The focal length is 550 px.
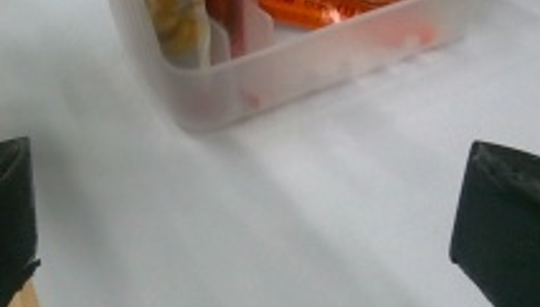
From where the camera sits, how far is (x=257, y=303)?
24.5 cm

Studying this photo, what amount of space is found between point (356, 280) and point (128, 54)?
0.226 m

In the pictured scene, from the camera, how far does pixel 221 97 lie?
305mm

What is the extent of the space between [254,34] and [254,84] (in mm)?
28

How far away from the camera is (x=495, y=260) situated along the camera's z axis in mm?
87

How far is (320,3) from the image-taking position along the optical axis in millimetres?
391

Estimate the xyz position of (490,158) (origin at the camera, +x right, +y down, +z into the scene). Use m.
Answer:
(0.032, 0.001, 0.087)

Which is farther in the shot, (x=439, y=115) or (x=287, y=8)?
(x=287, y=8)

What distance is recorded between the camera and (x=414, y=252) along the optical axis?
0.265m

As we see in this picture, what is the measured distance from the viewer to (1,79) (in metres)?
0.369

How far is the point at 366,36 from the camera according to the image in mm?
334

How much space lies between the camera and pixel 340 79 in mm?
352

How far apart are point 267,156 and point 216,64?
5.8 cm

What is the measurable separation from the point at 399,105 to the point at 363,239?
10.6 centimetres

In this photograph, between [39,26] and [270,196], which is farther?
[39,26]

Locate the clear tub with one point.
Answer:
[414,6]

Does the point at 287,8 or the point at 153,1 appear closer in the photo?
the point at 153,1

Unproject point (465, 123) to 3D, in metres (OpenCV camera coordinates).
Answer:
(0.109, -0.017, 0.332)
